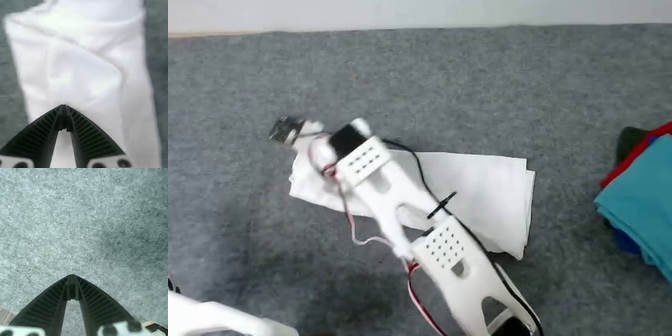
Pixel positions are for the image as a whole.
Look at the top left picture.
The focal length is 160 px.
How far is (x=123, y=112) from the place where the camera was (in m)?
0.134

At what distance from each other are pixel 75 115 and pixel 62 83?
0.089 ft

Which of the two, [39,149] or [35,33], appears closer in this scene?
[39,149]

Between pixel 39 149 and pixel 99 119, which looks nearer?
pixel 39 149

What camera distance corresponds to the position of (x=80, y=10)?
11.9 cm

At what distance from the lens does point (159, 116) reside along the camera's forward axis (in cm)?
15.3

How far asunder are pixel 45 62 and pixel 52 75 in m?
0.012

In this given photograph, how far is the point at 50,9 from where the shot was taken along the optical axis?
0.385ft

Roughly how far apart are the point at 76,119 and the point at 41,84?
0.040 metres

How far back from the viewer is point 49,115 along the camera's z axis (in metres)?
0.114

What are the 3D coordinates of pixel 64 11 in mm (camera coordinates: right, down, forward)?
(-15, -55, 119)

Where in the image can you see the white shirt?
[83, 63]

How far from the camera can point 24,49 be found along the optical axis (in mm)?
118

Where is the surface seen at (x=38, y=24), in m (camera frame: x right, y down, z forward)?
(-0.034, -0.045, 0.118)

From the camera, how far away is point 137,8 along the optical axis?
0.405 ft

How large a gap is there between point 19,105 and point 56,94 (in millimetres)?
35

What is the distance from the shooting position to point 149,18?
5.01 inches

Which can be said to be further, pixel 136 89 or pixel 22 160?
pixel 136 89
